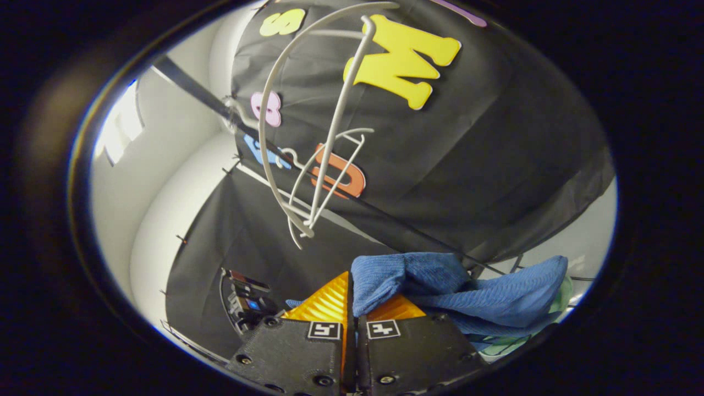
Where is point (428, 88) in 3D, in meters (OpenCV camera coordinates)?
(0.222, -0.383, 0.387)

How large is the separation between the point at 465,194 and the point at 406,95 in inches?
17.60

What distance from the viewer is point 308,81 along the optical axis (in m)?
0.494

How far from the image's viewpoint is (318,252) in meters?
0.992

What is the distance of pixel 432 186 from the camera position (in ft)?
1.978

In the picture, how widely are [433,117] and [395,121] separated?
0.127 m

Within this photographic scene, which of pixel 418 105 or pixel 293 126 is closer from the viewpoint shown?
pixel 418 105

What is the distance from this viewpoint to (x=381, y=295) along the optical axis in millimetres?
87

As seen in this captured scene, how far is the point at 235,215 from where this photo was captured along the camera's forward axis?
0.997 m

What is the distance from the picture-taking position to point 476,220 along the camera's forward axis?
611 millimetres

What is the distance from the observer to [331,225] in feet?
2.947

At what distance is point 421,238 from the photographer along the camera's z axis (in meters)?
0.771

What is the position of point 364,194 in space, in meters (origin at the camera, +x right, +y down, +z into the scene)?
(0.048, -0.035, 0.745)

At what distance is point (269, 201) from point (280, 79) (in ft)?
2.524

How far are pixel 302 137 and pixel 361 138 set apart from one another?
0.266 meters

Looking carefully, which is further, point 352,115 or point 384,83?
point 352,115

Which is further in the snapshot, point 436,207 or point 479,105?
point 436,207

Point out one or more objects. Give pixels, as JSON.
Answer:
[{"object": "white wall", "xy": [161, 178]}, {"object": "bright window", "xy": [117, 129]}]
